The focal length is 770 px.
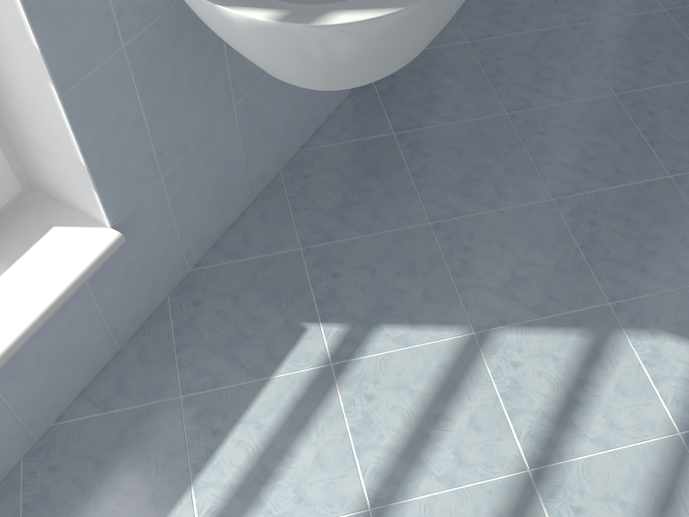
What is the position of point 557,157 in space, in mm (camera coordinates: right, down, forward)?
(575, -272, 2083)

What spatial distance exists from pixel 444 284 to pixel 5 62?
1052mm

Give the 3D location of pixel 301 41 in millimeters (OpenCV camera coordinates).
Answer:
(-62, -314, 1113)

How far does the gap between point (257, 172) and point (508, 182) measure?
25.9 inches

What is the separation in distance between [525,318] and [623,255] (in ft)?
1.05

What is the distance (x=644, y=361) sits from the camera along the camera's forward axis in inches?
67.2

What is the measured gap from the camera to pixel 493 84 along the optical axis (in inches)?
89.0

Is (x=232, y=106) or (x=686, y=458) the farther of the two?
(x=232, y=106)

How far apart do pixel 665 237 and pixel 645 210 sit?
94 millimetres

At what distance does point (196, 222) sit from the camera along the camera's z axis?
179 cm

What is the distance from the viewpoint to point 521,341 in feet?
5.71

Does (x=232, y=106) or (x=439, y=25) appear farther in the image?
(x=232, y=106)

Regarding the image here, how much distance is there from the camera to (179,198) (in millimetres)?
1689

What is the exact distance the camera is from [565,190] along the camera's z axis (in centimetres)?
201

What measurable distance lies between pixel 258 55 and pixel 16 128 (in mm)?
529

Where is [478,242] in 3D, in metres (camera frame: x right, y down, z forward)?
(0.33, -0.04, 1.91)

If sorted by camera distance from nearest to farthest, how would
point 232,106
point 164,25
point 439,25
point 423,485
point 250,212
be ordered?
point 439,25
point 164,25
point 423,485
point 232,106
point 250,212

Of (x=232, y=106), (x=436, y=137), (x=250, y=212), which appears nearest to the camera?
(x=232, y=106)

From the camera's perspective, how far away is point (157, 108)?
58.6 inches

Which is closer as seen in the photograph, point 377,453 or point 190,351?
point 377,453

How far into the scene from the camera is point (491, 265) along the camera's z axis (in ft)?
6.13

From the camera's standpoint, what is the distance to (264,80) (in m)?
1.79

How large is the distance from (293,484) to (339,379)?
9.8 inches
